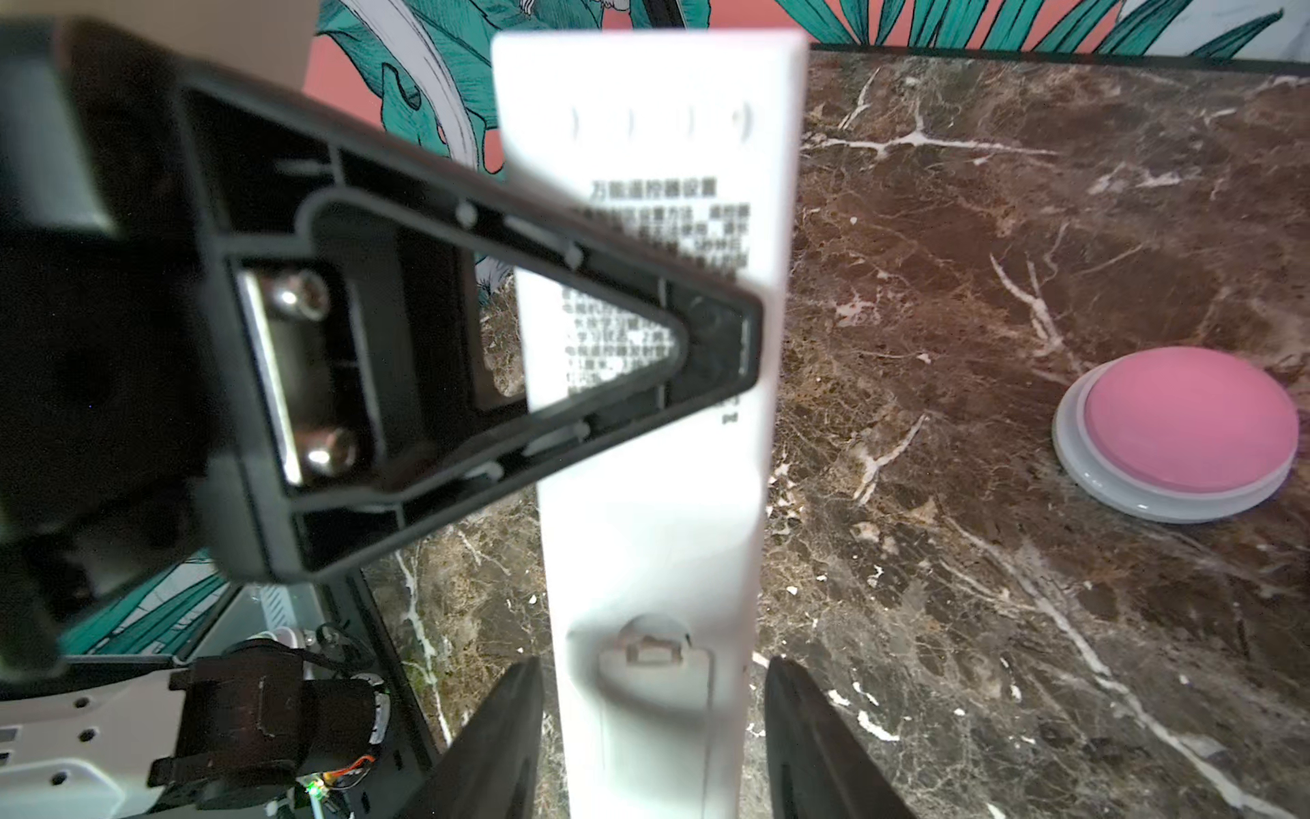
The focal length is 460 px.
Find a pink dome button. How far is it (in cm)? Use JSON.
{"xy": [1191, 425], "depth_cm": 22.0}
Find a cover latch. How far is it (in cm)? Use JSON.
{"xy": [652, 649], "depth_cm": 10.1}
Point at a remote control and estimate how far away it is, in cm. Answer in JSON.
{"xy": [652, 497], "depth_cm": 9.1}
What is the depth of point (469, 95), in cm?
52.3
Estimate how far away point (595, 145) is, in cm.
7.1
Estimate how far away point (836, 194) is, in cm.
40.4
